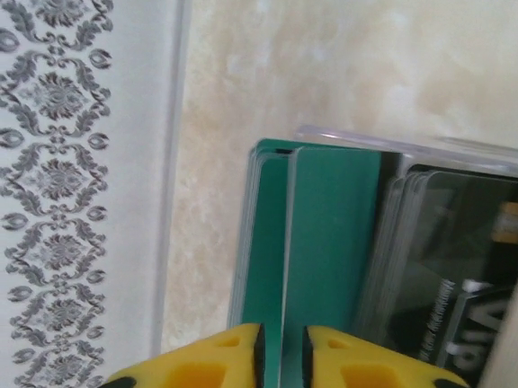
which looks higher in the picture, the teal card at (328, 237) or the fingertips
the teal card at (328, 237)
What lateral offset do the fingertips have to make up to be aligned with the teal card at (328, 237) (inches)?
0.4 inches right
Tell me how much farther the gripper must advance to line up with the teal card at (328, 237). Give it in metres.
approx. 0.012 metres
